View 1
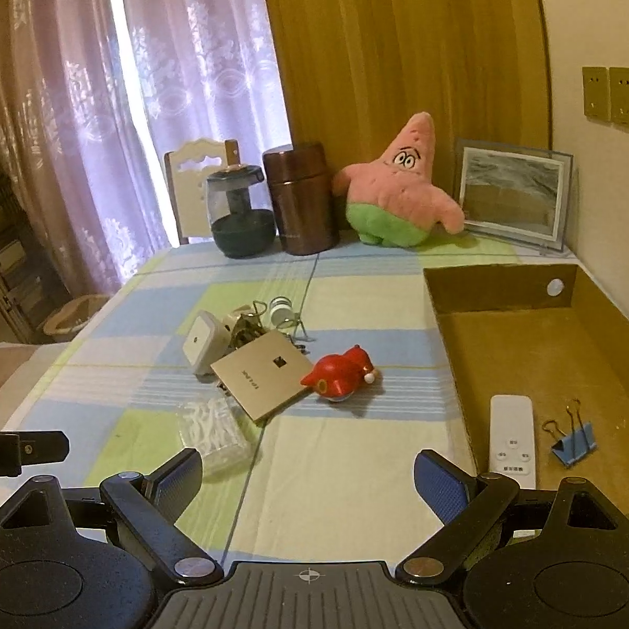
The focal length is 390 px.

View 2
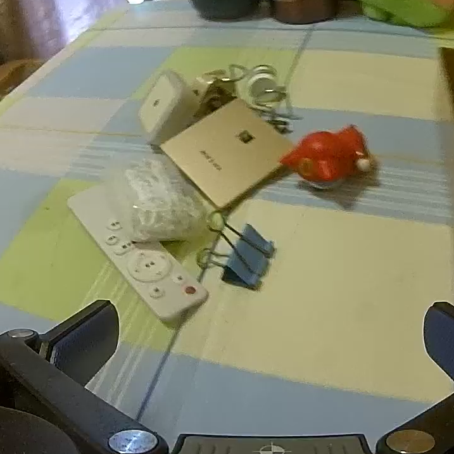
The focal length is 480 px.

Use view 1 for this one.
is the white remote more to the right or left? right
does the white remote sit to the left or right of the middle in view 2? left
